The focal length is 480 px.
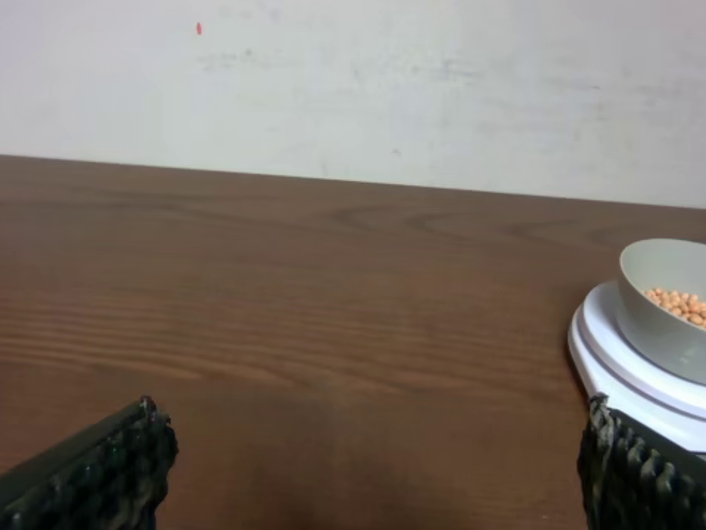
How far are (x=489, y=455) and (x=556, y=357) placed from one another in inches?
4.40

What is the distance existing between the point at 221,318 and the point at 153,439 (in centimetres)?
28.8

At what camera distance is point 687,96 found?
524 millimetres

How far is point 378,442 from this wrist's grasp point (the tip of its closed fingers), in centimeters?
20.2

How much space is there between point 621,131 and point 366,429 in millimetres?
485

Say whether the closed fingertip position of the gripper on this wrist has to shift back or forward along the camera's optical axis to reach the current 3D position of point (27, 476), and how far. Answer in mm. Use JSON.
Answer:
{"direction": "back", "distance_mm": 28}

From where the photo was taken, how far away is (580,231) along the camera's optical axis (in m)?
0.520

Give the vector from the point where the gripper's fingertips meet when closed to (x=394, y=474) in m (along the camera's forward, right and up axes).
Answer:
(0.171, 0.019, -0.084)

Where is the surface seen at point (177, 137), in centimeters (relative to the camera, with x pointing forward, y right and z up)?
(60.3, -21.6, 15.7)

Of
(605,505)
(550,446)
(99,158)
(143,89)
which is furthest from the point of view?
(99,158)

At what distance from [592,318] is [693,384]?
2.81 inches

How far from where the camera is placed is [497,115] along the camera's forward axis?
0.554 metres

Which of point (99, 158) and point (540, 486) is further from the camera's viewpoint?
point (99, 158)

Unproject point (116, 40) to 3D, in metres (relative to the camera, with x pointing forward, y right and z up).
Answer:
(0.545, -0.262, 0.250)

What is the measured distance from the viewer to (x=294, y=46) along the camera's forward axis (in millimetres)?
531

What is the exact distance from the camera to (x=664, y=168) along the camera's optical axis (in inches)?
22.63

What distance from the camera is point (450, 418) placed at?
0.300 meters

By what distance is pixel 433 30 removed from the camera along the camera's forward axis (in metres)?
0.509

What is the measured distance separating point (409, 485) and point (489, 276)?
0.229 m

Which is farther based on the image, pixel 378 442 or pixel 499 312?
pixel 499 312

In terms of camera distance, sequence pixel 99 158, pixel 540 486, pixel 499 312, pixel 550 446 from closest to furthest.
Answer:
pixel 540 486 < pixel 550 446 < pixel 499 312 < pixel 99 158

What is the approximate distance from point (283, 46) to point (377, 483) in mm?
460

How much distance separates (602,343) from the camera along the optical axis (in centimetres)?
30.7

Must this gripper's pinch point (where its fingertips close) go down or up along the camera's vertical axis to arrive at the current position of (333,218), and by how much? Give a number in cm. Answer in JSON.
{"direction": "up", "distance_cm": 8.4}

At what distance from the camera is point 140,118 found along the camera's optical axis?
594 millimetres

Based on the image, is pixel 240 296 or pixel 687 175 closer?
pixel 240 296

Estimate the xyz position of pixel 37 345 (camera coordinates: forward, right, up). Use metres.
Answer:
(0.342, -0.218, -0.056)
